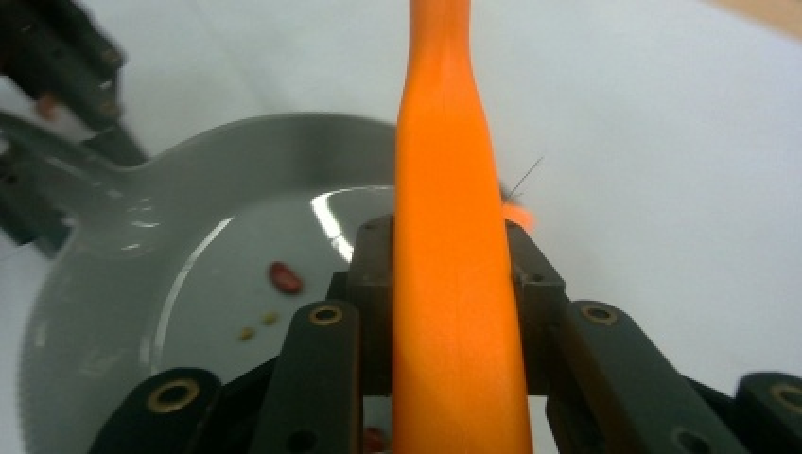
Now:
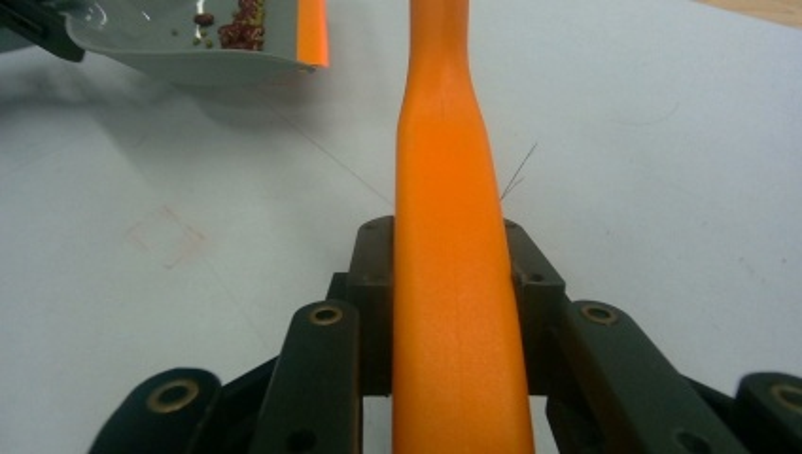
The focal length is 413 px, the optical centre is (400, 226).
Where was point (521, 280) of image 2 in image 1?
on the gripper
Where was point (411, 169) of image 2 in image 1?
moved
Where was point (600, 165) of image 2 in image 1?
out of view
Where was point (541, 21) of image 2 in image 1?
[744, 129]
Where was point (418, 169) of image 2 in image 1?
moved
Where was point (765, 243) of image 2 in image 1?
out of view
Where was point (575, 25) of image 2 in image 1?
[799, 146]
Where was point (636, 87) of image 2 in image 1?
out of view
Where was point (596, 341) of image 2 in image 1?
on the gripper
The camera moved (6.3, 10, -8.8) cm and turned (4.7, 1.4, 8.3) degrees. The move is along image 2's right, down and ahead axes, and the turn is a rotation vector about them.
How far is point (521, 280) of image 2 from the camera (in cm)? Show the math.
Match in image 1: it moves with the camera, so can't triangulate
Depth: about 7.8 cm
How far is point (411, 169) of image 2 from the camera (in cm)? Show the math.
Match in image 1: it moved, so can't triangulate
Depth: about 9.2 cm
